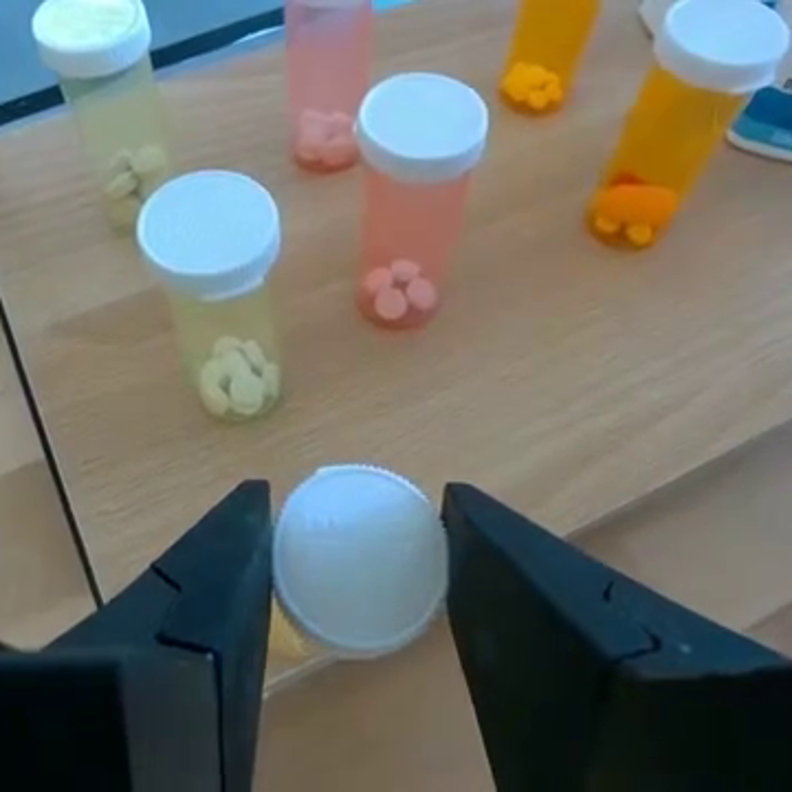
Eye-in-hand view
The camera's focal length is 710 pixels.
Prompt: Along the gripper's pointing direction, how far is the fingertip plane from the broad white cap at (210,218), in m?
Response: ~0.039m

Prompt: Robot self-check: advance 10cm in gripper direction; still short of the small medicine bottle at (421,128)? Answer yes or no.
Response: no

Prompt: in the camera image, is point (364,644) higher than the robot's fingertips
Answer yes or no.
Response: no

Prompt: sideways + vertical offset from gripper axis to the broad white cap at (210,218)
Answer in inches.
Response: 1.0in to the left and 1.7in up

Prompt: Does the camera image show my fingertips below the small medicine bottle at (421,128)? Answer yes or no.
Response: yes

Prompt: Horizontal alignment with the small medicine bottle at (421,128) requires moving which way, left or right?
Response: right

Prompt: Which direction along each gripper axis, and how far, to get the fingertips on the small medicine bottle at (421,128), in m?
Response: 0.016m to the right, 0.058m up and 0.060m forward

